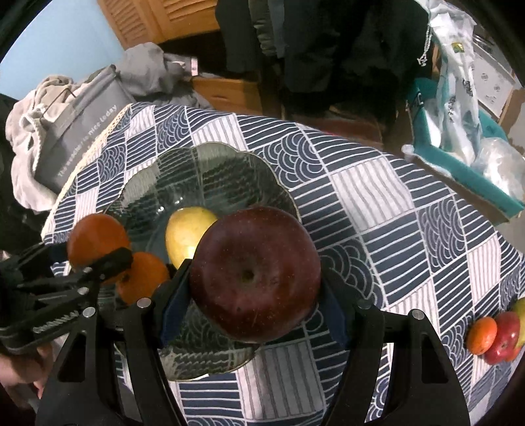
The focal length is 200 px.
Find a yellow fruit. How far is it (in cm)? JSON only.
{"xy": [187, 233], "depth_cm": 16.7}
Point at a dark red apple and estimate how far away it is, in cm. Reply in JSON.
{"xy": [254, 274], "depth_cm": 8.5}
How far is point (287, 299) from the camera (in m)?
0.081
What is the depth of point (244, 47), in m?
0.363
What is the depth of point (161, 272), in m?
0.185
